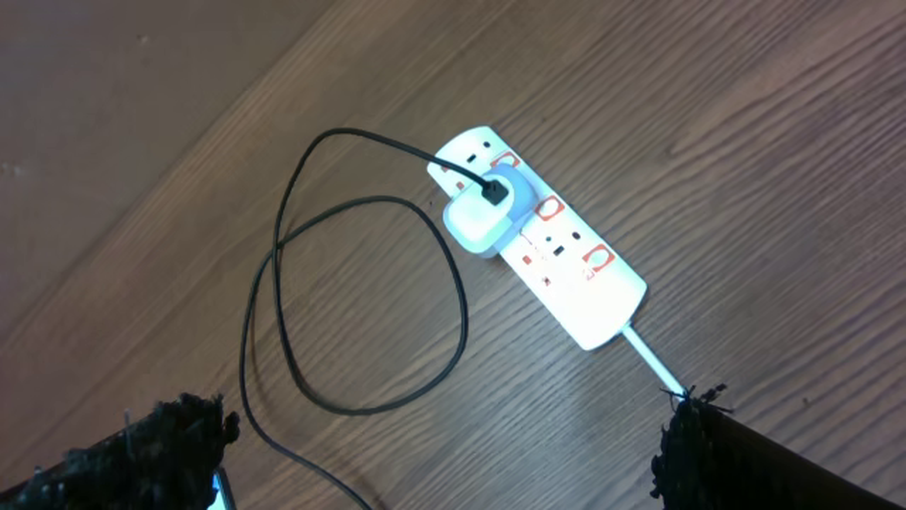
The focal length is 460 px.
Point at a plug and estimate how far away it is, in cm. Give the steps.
Position in the image: (489, 211)
Endpoints: (457, 241), (525, 179)
Apparent size = √((525 − 457)² + (241 − 179)²) = 92 px
Real size ≈ 6.8 cm
Depth = focal length × real size / apparent size = 460 × 6.8 / 92 = 34.0 cm
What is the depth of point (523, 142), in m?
0.403
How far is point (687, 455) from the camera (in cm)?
8.8
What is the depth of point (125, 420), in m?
0.497
